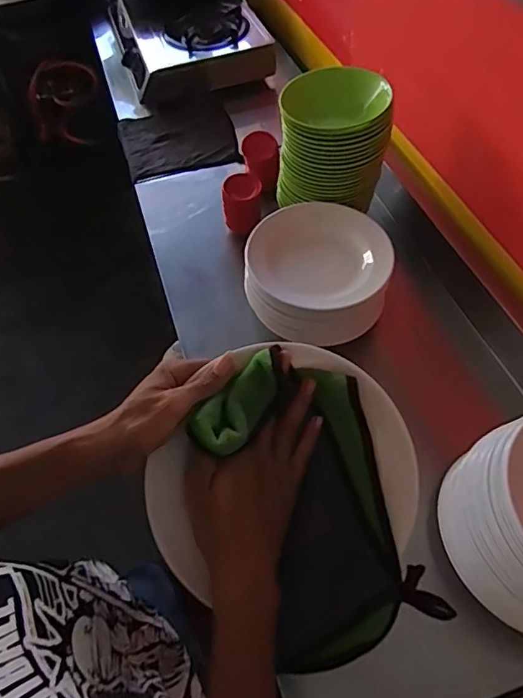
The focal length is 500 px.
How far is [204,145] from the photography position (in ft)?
3.724

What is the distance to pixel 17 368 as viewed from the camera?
1900 millimetres

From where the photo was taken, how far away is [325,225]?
2.669 feet

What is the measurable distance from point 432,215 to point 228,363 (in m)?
0.604

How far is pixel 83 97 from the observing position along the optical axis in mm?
1684

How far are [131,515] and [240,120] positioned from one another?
3.208 ft

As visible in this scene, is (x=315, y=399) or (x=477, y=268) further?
(x=477, y=268)

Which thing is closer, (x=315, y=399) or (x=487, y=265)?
(x=315, y=399)

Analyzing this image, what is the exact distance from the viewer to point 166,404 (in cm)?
39.2

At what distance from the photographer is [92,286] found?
2037 mm

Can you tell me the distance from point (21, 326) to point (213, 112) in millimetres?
1286

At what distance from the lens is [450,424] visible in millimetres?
839

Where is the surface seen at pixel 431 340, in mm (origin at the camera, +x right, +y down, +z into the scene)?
(300, -17, 901)

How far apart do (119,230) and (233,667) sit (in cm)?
230.7

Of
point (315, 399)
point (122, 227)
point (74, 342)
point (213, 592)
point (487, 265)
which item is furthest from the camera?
point (122, 227)

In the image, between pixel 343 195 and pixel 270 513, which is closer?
pixel 270 513

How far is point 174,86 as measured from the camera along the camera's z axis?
47.43 inches

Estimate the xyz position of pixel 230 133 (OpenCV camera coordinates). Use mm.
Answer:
(-73, -516, 1141)

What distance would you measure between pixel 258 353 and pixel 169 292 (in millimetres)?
575

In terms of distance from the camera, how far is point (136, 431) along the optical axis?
1.281 ft

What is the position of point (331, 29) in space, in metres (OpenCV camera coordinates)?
(0.188, -0.847, 1.248)

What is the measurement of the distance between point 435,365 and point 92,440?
658 mm

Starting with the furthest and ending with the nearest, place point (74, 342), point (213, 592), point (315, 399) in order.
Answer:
1. point (74, 342)
2. point (315, 399)
3. point (213, 592)
